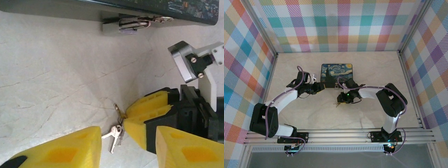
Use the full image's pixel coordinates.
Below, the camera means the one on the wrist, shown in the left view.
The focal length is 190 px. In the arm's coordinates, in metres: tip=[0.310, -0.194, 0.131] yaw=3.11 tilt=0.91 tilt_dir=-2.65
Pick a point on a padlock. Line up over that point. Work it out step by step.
Padlock: pixel (130, 25)
Spot straight below the gripper: (36, 100)
Gap right in the image: about 0.076 m
Gap up in the image: about 0.070 m
Image right, in the arm's axes = (cos(yaw), sin(yaw)) = (cos(3.11), sin(3.11)) = (-1.000, 0.032)
Image up, in the arm's axes = (-sin(yaw), cos(yaw)) = (-0.032, -1.000)
Move = gap right * image right + gap up * image up = 0.076 * (-1.000, 0.032) + 0.070 * (-0.032, -1.000) = (-0.078, -0.068) m
New position = tip + move = (0.310, -0.194) + (-0.078, -0.068) = (0.232, -0.262) m
Distance to move = sqrt((-0.078)^2 + (-0.068)^2) = 0.103 m
Already lined up (within 0.02 m)? 0.103 >= 0.02, so no
